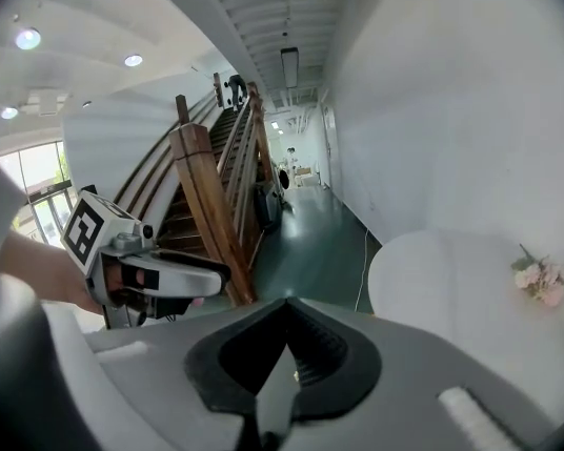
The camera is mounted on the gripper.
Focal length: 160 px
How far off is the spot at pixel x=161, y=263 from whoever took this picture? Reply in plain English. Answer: About 0.14 metres from the camera.
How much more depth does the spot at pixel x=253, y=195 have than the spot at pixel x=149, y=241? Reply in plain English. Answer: Looks like 1.90 metres.
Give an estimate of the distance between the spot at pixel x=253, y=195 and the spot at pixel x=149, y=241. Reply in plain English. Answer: Roughly 1.96 metres.
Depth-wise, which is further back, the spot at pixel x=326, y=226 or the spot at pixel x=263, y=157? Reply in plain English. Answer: The spot at pixel x=263, y=157 is farther.
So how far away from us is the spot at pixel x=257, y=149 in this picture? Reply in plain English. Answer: 2.49 metres or so.
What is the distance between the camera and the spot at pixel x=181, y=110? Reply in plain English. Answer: It's 2.36 metres away.
